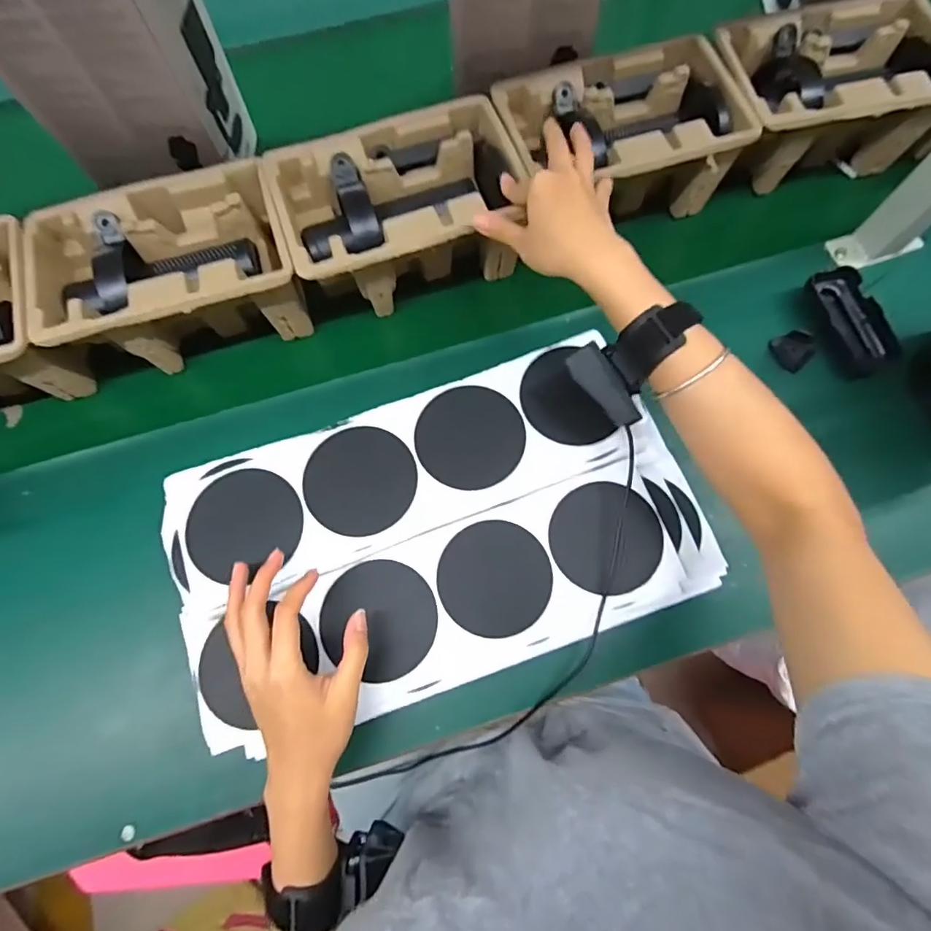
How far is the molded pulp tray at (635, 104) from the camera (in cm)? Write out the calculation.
Endpoints: (505, 126), (760, 126)
True span ≈ 26.3 cm
Apparent span = 760 − 505 = 255 px
Focal length ≈ 510 px
Distance = focal length × true span ÷ apparent span = 510 × 26.3 ÷ 255 = 52.6 cm
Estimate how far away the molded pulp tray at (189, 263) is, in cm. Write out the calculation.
Endpoints: (27, 316), (286, 243)
True span ≈ 26.0 cm
Apparent span = √((286 − 27)² + (316 − 243)²) = 269 px
Distance = focal length × true span ÷ apparent span = 510 × 26.0 ÷ 269 = 49.3 cm
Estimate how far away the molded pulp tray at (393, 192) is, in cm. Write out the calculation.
Endpoints: (286, 241), (524, 172)
True span ≈ 24.6 cm
Apparent span = √((524 − 286)² + (241 − 172)²) = 248 px
Distance = focal length × true span ÷ apparent span = 510 × 24.6 ÷ 248 = 50.6 cm
